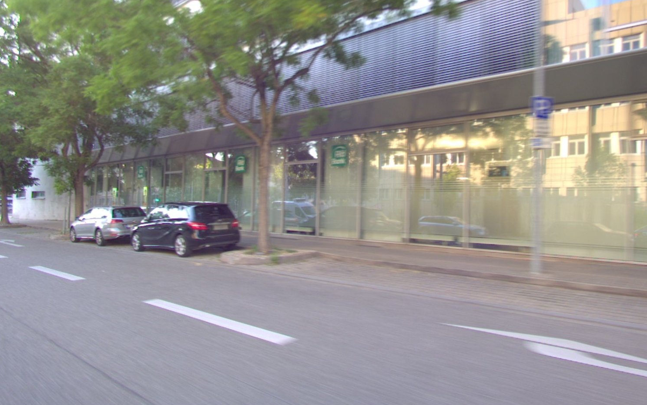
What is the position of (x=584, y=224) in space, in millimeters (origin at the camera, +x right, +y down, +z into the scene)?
(5972, 502, 9914)

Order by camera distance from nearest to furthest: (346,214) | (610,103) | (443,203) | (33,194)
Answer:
1. (610,103)
2. (443,203)
3. (346,214)
4. (33,194)

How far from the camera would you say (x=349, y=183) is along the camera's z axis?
48.8 ft

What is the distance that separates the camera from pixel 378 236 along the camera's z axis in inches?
549

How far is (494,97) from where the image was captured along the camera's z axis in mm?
10399

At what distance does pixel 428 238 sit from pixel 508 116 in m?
4.00

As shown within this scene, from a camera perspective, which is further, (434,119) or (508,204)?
(434,119)

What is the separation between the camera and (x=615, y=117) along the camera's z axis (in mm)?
9762

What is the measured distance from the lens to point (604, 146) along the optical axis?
988 cm

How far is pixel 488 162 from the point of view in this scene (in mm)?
16931

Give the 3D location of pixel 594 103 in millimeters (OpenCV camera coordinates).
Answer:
(6159, -2183, 9790)

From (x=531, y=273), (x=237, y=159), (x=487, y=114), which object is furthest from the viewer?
(x=237, y=159)

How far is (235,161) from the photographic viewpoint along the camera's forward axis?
735 inches

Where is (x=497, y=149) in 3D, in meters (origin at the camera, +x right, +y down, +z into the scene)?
(6.37, -1.87, 15.76)

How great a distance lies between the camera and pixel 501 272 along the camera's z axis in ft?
27.4

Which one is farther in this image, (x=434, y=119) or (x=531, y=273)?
(x=434, y=119)

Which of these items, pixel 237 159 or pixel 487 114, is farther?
pixel 237 159

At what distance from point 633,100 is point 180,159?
20.0 meters

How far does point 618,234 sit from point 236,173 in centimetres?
1637

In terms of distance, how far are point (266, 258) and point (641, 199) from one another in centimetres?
842

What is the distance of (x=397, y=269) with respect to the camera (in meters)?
9.72

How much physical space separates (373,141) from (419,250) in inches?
151

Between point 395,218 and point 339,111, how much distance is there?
3.62 m
